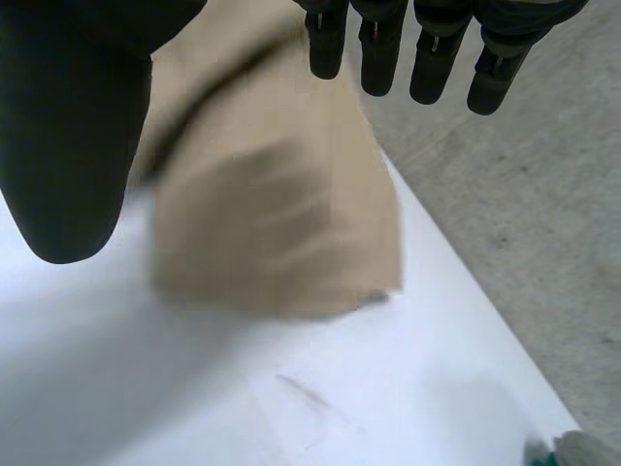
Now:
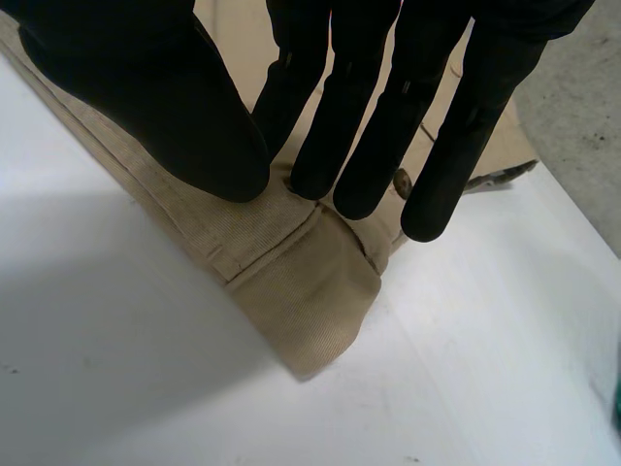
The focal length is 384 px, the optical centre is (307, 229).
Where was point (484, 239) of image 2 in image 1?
[409, 399]
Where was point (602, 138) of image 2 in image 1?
[503, 239]
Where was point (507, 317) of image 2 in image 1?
out of view
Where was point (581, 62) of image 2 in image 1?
[485, 172]
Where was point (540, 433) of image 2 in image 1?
out of view
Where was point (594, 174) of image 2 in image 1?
[499, 269]
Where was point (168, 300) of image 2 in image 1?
out of view
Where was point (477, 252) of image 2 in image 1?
[403, 422]
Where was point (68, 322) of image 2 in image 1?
out of view
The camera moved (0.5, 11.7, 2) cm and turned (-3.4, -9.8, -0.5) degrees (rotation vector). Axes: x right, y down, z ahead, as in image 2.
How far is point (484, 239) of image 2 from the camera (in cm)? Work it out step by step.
Match in image 1: (409, 399)
Lens distortion: small
Without the rotation = (409, 399) rotated by (3.4, 9.8, 0.5) degrees = (478, 383)
Parallax in y = 383 − 239 = 144 px
Pixels from centre = 383 − 229 = 154 px
Depth = (focal length × move down − pixels from centre × move ahead) ÷ parallax = (384 × 11.7 − 154 × 2) ÷ 144 = (4492.8 − 308) ÷ 144 = 4184.8 ÷ 144 = 29.1 cm
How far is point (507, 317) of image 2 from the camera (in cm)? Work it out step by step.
Match in image 1: out of view, so can't triangulate
Depth by eye ≈ 23.9 cm
